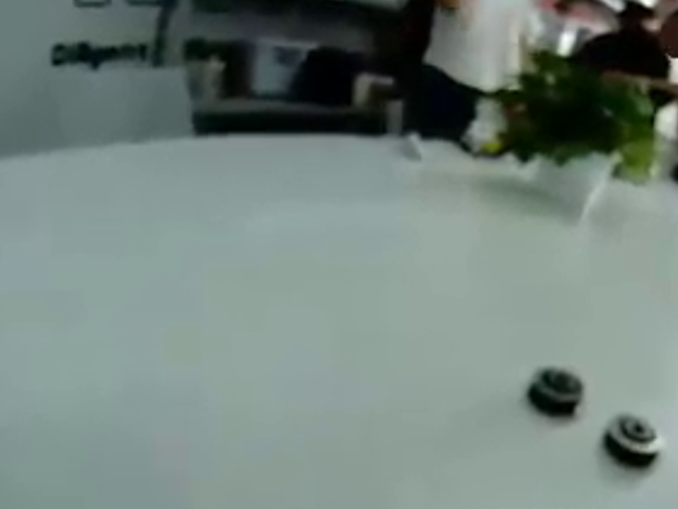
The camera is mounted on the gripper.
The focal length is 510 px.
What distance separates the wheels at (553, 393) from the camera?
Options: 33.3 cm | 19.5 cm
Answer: 33.3 cm
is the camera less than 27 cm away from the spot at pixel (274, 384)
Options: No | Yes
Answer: No
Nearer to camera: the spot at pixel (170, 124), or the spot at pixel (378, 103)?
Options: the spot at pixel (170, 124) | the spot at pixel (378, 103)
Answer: the spot at pixel (170, 124)
